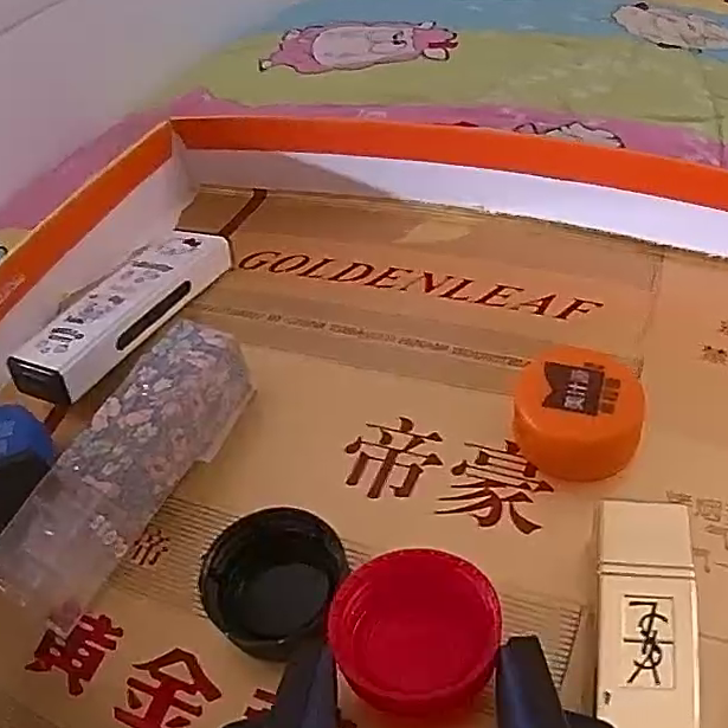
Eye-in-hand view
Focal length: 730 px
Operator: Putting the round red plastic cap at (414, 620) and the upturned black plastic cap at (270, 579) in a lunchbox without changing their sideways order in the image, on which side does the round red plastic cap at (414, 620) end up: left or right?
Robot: right
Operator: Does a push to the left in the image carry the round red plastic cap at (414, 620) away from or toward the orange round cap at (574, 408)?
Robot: away from
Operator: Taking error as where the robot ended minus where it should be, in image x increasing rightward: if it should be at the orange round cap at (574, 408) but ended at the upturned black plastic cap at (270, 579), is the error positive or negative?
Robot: negative
